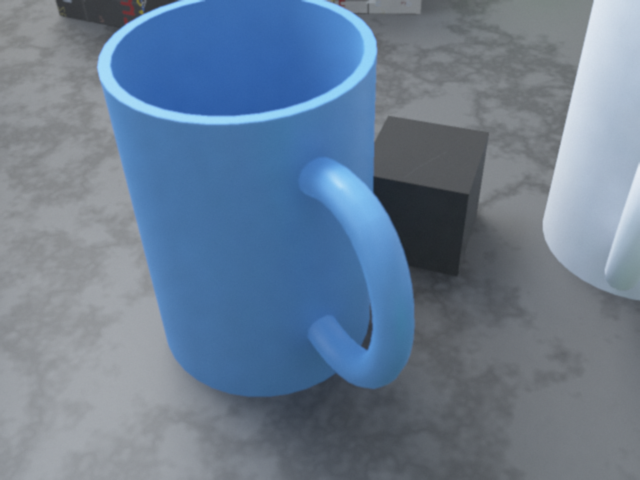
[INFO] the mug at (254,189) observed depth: 17.2 centimetres
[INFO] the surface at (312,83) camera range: 22.2 centimetres
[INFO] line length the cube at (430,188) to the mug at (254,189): 8.6 centimetres
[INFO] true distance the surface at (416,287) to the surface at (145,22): 12.7 centimetres
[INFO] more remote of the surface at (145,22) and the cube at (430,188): the cube at (430,188)
